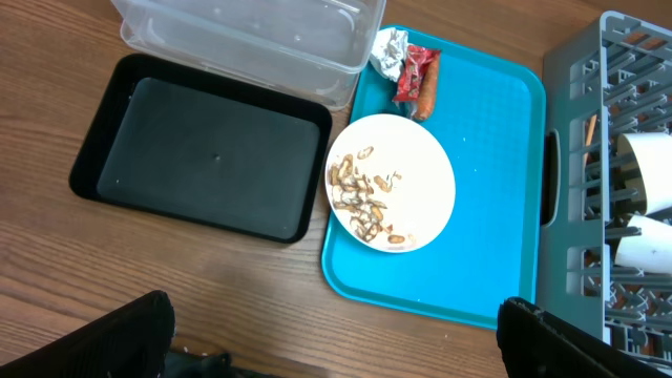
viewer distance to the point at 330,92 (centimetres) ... 47.3
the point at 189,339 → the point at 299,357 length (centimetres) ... 13.0
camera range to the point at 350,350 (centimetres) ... 42.2
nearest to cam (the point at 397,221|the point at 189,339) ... point at 189,339
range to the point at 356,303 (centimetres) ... 43.5
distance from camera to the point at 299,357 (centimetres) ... 40.9
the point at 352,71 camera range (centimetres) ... 39.4
